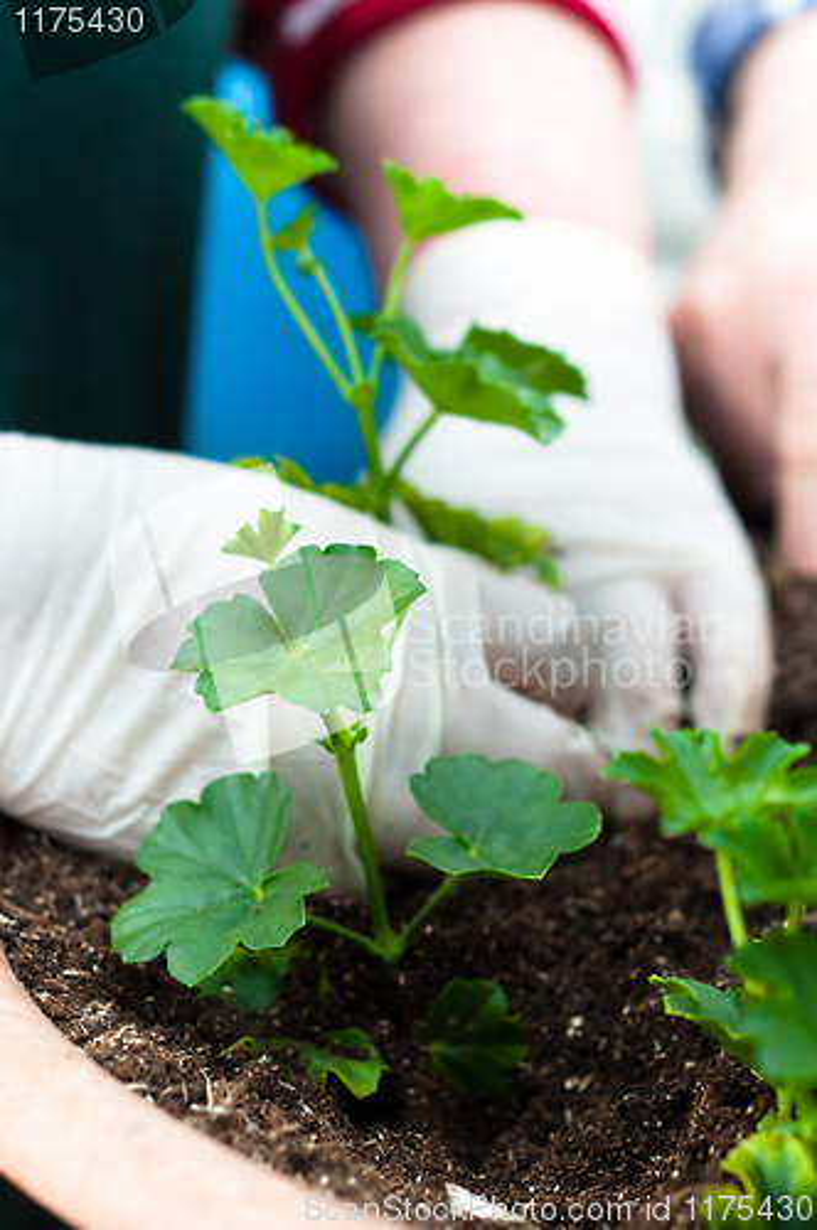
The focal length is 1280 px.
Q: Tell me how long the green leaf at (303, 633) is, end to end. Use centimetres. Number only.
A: 4.7
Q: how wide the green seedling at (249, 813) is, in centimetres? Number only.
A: 10.2
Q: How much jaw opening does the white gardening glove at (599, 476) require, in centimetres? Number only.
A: 9.2
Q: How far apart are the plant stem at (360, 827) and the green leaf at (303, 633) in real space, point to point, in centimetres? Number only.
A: 4.8
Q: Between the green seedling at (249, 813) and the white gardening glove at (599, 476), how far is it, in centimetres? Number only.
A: 24.6
